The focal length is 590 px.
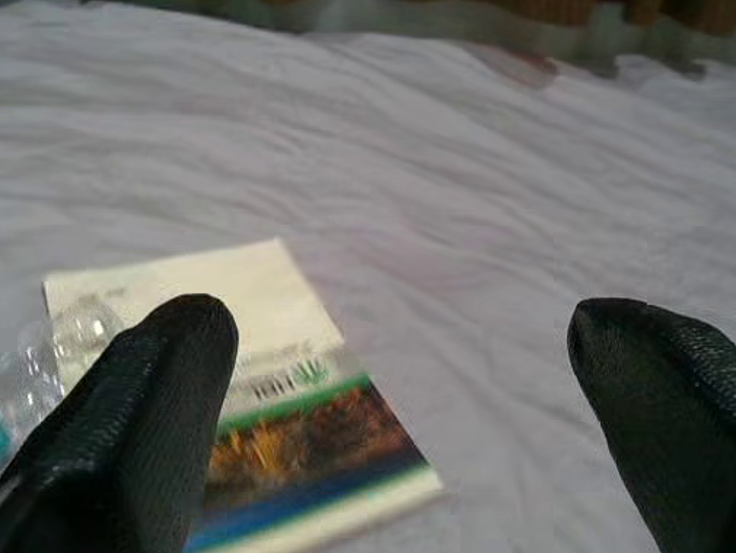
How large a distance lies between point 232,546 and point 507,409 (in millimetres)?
200

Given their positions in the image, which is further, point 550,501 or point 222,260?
point 222,260

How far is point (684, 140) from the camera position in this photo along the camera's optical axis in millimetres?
815

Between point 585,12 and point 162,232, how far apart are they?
68.5 cm

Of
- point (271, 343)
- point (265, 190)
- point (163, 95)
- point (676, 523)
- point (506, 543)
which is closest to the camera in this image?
point (676, 523)

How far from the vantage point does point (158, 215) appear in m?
0.529

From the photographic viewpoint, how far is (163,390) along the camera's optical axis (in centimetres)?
6.9

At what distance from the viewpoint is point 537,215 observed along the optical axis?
627mm

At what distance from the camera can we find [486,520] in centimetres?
34.0

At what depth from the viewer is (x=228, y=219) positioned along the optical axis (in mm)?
541

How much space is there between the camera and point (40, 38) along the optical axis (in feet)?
2.650

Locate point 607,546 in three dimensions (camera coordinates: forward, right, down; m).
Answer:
(0.334, 0.136, 0.154)

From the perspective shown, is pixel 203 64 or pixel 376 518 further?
pixel 203 64

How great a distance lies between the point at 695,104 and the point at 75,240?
89.3 cm

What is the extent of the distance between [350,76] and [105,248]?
46.9cm

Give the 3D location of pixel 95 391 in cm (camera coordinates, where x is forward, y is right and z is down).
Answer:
(6.6, -3.1, 1.3)

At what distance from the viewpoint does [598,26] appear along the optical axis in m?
0.972
